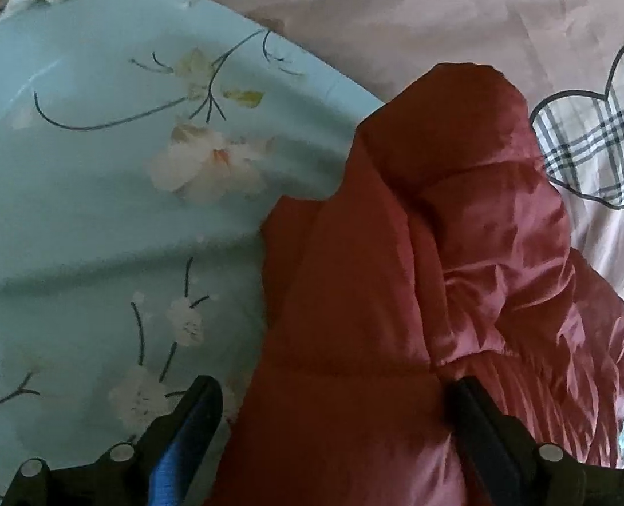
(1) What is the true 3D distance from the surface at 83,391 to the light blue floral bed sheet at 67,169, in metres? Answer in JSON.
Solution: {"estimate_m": 0.103}
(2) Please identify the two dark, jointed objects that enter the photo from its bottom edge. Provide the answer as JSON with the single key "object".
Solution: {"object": "gripper fingers"}
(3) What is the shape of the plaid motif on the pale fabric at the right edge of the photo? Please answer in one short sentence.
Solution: The visible part of the motif has a rounded, heart-like shape.
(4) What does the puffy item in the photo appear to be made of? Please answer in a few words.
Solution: Smooth, padded synthetic fabric
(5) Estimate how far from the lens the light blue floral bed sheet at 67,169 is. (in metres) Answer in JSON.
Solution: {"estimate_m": 0.139}
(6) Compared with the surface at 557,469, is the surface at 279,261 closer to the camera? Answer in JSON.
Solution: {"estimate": false}
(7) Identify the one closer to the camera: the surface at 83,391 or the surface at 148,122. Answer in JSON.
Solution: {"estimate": "surface at 83,391"}
